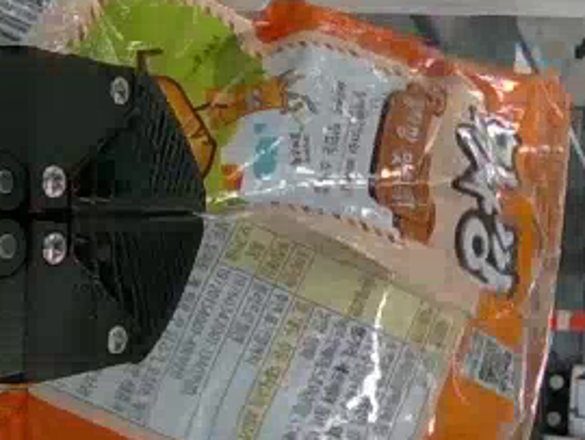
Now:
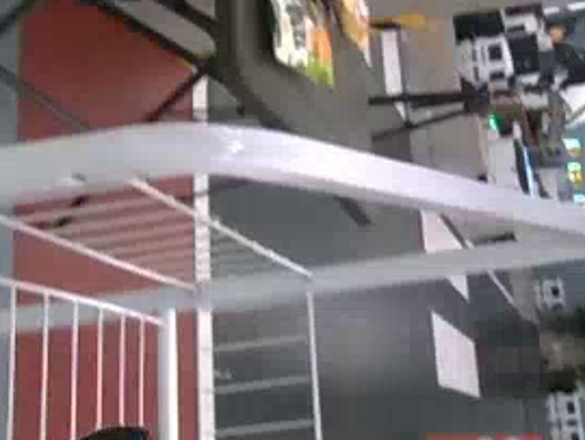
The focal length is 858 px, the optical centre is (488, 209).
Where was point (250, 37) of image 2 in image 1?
out of view
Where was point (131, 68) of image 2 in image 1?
out of view
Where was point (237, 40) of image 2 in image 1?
out of view
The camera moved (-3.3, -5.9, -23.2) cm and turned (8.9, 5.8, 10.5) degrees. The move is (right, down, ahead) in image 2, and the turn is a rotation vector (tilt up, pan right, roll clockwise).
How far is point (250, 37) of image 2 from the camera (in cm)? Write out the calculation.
Same point in image 1: out of view, so can't triangulate
Estimated depth ≈ 130.6 cm
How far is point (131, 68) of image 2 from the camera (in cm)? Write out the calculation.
Same point in image 1: out of view, so can't triangulate
Estimated depth ≈ 241.4 cm
